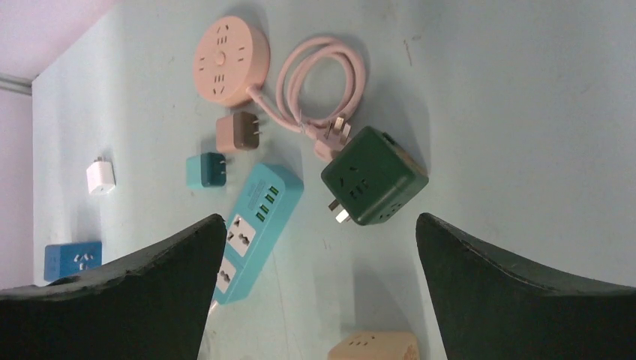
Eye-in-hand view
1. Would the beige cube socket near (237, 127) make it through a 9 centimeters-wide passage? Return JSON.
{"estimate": true}
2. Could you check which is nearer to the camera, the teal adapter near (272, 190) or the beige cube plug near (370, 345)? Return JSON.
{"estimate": "beige cube plug"}
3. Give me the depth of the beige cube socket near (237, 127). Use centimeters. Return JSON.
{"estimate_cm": 36}
